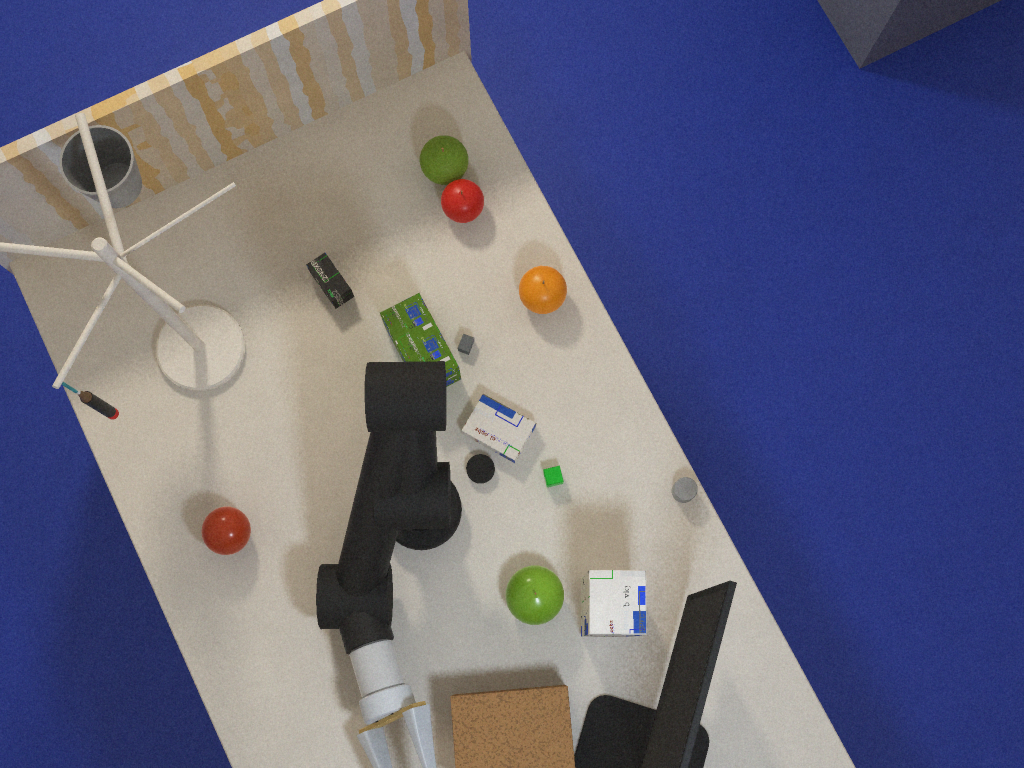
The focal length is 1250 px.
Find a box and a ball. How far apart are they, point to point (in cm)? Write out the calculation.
Box: at (330, 280), depth ≈ 179.5 cm
Ball: at (226, 530), depth ≈ 169.1 cm
Difference across the image ≈ 36.9 cm
Depth difference = 179.5 − 169.1 = 10.4 cm
Distance = √(difference across the image² + depth difference²) = √(36.9² + 10.4²) = 38.3 cm
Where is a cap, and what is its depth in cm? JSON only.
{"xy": [480, 468], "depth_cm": 176.3}
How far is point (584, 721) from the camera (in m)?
1.694
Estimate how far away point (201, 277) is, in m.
1.836
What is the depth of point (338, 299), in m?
1.797
